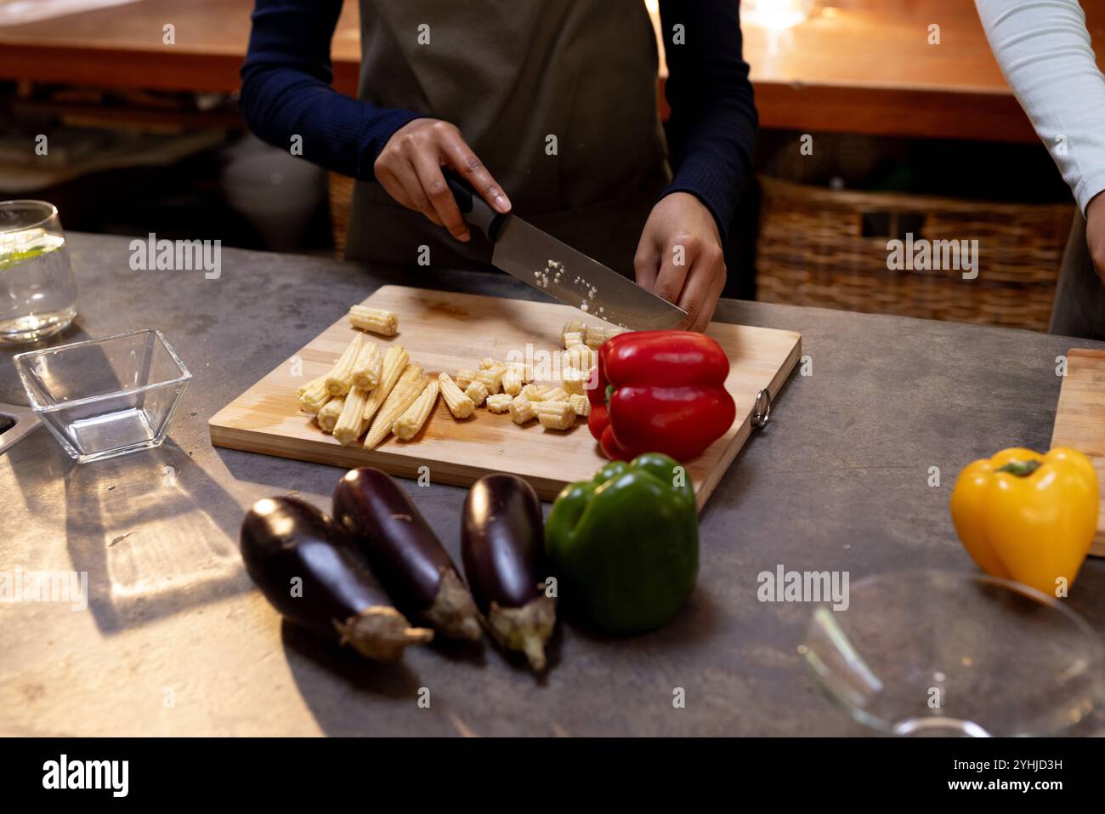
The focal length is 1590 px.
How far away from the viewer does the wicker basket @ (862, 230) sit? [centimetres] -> 207 centimetres
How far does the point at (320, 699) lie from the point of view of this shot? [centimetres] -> 102 centimetres
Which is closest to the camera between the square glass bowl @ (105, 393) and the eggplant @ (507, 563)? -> the eggplant
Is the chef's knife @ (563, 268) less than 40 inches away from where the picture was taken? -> no
